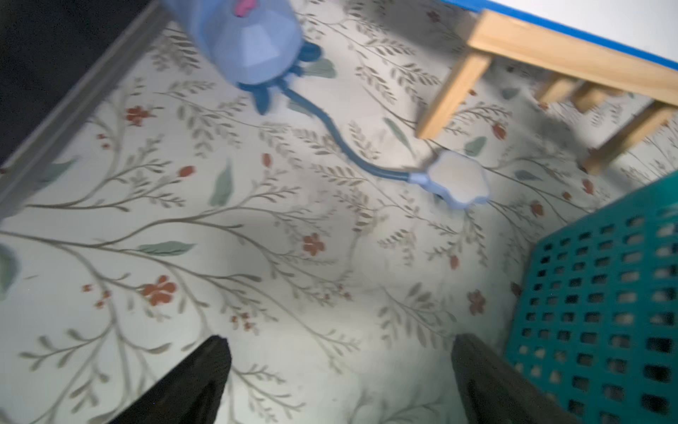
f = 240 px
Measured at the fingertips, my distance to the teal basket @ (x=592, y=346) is 13 centimetres.
